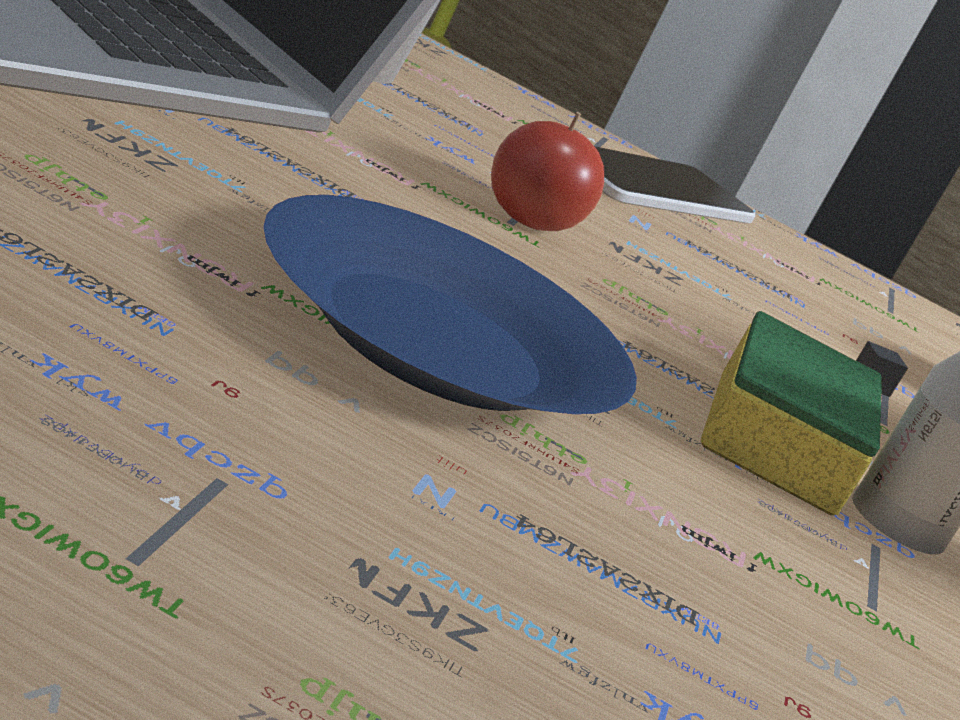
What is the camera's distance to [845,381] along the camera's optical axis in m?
0.741

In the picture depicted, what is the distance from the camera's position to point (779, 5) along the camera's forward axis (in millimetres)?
3215

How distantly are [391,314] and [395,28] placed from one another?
0.772 ft

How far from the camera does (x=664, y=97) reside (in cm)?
332.7

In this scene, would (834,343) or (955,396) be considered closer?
(955,396)

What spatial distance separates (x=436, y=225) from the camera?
28.96 inches

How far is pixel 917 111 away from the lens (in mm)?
2856

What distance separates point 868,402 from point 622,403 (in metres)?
0.147

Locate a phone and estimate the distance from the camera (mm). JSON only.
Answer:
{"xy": [668, 187], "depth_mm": 1041}

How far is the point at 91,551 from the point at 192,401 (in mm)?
106

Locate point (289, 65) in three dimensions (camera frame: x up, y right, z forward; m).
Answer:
(0.161, -0.104, 0.874)

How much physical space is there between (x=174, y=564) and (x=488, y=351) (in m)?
0.251

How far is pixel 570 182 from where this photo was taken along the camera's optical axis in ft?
2.738

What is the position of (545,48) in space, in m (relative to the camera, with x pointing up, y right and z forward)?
(0.868, 0.182, 4.457)

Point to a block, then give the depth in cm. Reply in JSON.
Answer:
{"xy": [884, 365], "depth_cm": 87.4}

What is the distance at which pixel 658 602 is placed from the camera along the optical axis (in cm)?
55.9

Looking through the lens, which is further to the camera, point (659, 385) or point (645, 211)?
point (645, 211)

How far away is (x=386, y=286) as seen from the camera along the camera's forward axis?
693mm

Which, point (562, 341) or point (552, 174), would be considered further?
point (552, 174)
